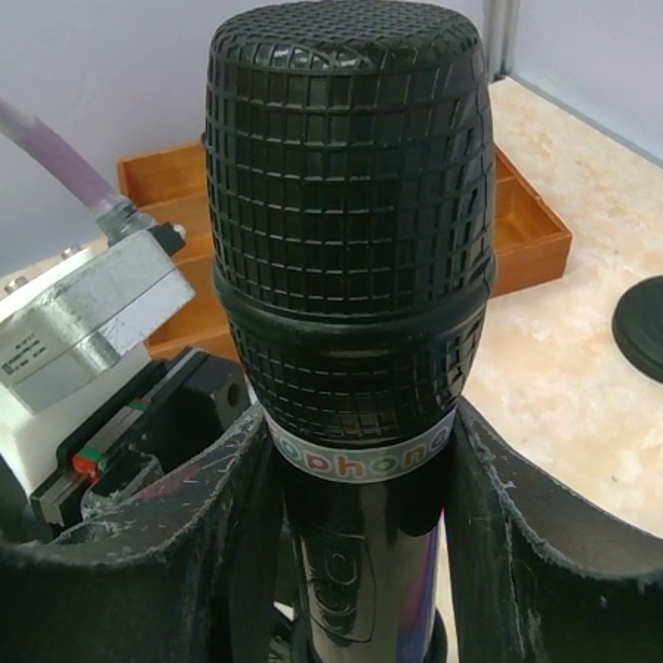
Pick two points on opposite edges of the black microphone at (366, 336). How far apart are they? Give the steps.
Real span ≈ 3.6 cm
Edge pixels: (234, 338), (478, 335)
Span in the image = √((478 - 234)² + (338 - 335)²) = 244 px
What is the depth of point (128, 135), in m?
0.62
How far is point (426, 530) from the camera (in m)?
0.12
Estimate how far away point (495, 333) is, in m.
0.50
